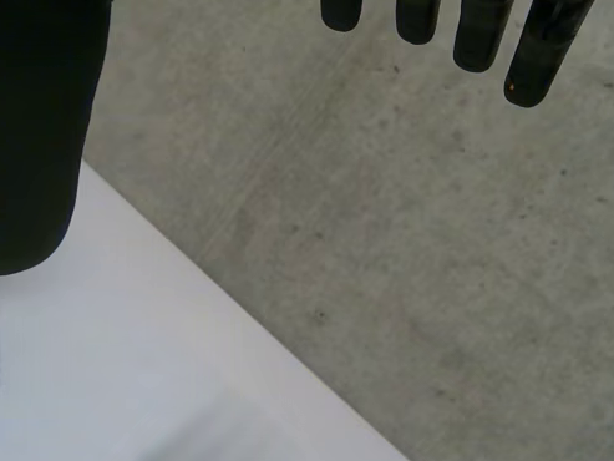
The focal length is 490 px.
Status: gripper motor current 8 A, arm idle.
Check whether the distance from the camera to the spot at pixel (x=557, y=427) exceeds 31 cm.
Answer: yes
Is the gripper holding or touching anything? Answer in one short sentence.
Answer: The gripper doesn't appear to be holding anything in view.
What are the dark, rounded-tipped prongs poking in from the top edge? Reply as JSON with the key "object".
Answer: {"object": "gripper fingers"}
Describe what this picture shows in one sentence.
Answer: A wrist camera view shows a mottled grey surface that looks like concrete, a plain white surface cutting across the lower left corner, and dark gripper parts along the top and left edges.
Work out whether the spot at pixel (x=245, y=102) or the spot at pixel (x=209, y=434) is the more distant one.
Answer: spot at pixel (x=245, y=102)
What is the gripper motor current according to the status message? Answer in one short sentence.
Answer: The gripper motor current is 8 A.
